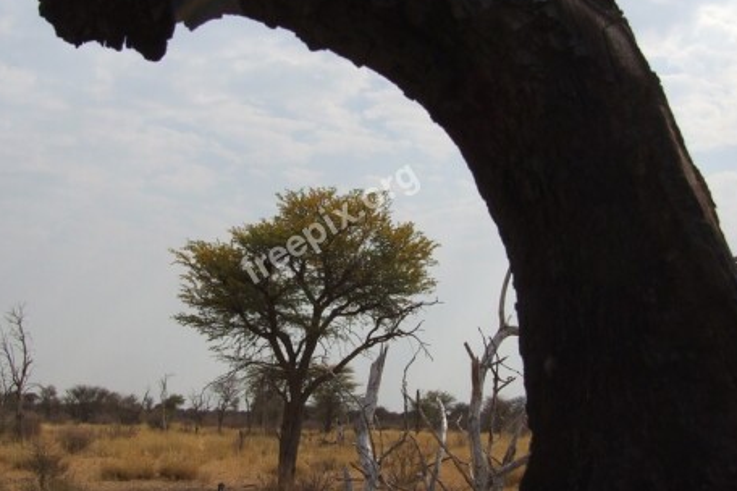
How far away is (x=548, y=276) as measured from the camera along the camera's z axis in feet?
5.42

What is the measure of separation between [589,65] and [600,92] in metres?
0.05

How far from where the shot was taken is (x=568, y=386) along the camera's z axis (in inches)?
64.2

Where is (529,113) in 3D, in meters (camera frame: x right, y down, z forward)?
(0.26, -0.21, 1.61)

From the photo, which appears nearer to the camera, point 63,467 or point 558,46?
point 558,46

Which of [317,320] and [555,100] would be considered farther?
[317,320]

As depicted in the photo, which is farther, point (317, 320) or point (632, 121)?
point (317, 320)

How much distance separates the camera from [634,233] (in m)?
1.57

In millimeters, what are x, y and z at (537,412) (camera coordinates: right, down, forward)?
(285, 282, 1685)

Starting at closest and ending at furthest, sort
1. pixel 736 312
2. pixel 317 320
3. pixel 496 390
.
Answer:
pixel 736 312 → pixel 496 390 → pixel 317 320

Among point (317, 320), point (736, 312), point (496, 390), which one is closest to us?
point (736, 312)

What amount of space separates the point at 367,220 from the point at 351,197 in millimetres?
978

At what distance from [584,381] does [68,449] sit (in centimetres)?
2418

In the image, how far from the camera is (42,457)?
1661 cm

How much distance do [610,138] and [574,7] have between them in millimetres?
222

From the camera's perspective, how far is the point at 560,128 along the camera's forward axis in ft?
5.24

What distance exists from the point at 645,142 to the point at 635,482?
0.53 m

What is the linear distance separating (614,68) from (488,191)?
11.3 inches

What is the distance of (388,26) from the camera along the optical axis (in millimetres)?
1711

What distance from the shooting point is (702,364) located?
1529mm

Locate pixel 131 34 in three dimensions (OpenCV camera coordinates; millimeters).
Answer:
(-455, -405, 1949)

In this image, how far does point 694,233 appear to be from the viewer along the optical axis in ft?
5.18

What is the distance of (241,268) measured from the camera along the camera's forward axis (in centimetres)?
1832
